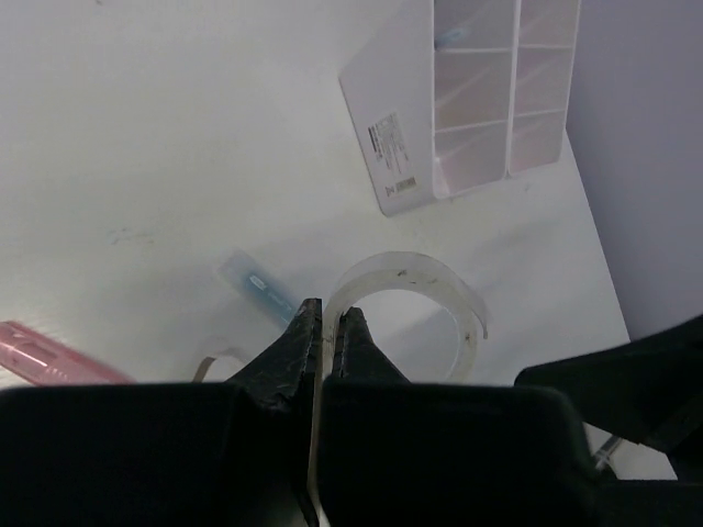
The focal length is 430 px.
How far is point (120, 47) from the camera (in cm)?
29.7
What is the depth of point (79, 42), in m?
0.284
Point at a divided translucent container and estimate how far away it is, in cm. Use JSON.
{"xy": [494, 70], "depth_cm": 36.2}
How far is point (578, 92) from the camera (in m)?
0.595
